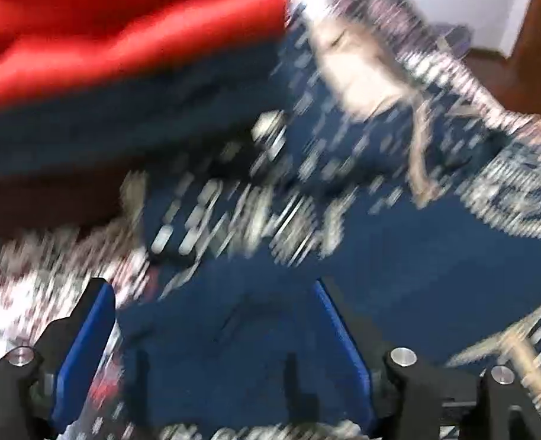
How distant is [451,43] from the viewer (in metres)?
1.254

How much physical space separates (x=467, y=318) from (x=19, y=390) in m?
0.256

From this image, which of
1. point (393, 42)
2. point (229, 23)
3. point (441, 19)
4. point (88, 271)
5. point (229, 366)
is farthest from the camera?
point (441, 19)

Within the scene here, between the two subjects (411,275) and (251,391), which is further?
(411,275)

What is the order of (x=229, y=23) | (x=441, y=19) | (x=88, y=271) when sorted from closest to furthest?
1. (x=229, y=23)
2. (x=88, y=271)
3. (x=441, y=19)

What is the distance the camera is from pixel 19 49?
0.370 ft

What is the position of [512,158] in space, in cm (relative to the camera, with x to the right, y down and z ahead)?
(25.3, -5.7, 31.2)

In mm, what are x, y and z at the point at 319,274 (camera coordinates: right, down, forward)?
(33, 36, 239)

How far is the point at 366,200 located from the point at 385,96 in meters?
0.141

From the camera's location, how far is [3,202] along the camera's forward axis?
18.0 centimetres

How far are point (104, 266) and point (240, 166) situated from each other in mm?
118

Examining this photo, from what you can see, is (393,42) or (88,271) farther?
(393,42)

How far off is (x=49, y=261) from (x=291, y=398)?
189mm

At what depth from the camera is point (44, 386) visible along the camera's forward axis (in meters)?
0.061

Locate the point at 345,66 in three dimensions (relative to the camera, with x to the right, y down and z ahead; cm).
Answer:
(8.8, -16.5, 37.2)

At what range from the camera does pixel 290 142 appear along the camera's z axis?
0.258m

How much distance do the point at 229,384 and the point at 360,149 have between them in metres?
0.195

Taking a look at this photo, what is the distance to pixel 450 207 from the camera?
304mm

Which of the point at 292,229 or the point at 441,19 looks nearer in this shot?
the point at 292,229

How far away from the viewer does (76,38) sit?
0.126m

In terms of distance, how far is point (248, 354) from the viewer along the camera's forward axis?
19.5 centimetres

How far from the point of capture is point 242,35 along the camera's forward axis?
16.0 centimetres

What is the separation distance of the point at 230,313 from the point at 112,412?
93 mm
